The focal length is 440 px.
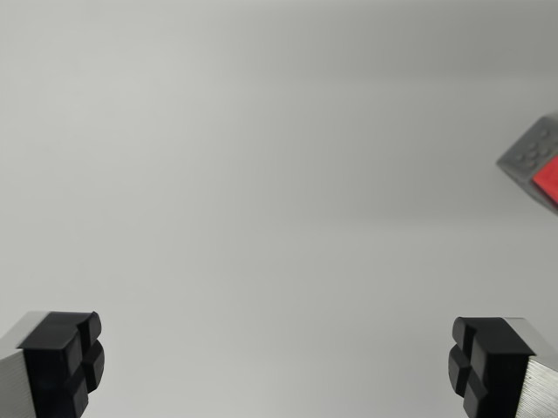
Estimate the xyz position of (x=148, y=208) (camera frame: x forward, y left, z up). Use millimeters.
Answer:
(409, 127, 2)

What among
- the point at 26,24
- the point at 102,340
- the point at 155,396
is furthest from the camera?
the point at 155,396

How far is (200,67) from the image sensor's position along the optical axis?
0.363 m

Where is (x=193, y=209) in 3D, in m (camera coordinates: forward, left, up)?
(0.409, 0.087, 0.001)

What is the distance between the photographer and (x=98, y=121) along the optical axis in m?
0.380

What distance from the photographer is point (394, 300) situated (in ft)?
1.454

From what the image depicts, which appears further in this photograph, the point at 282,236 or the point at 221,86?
the point at 282,236

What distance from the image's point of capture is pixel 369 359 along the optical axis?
1.544 ft

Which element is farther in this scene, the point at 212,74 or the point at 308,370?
the point at 308,370

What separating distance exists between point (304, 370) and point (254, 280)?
0.400ft

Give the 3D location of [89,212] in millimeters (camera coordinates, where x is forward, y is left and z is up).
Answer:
(411, 183, -2)

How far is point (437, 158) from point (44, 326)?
0.354 m

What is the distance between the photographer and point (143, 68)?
0.364 meters

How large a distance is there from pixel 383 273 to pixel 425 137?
13.6 cm

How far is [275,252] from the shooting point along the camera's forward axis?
42.5cm

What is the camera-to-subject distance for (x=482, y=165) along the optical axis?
15.42 inches

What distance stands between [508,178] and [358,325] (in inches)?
7.91

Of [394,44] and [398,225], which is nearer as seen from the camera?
[394,44]

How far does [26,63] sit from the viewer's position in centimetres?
36.3

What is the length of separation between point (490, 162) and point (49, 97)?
38.2cm

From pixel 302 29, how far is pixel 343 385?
364 millimetres

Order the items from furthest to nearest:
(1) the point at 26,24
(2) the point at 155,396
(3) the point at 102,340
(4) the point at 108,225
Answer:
(2) the point at 155,396, (3) the point at 102,340, (4) the point at 108,225, (1) the point at 26,24

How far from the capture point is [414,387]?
19.06 inches
